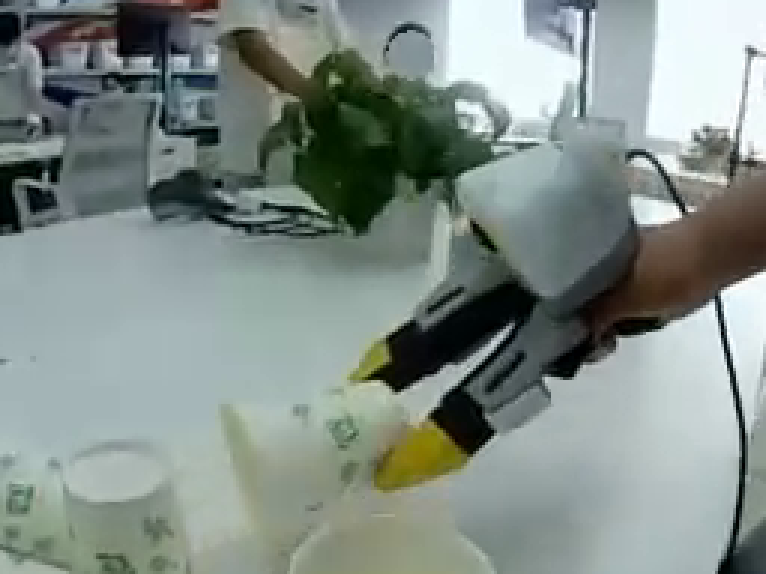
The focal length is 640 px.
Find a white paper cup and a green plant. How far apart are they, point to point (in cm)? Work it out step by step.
White paper cup: pixel (303, 452), depth ≈ 31.1 cm
Green plant: pixel (369, 136), depth ≈ 83.7 cm
Offset across the image ≈ 33.0 cm
Depth offset = 83.7 - 31.1 = 52.6 cm
Distance = sqrt(offset across the image^2 + depth offset^2) = sqrt(33.0^2 + 52.6^2) = 62.1 cm
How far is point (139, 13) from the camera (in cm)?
359.6
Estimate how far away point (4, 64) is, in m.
3.160
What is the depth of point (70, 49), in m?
4.570
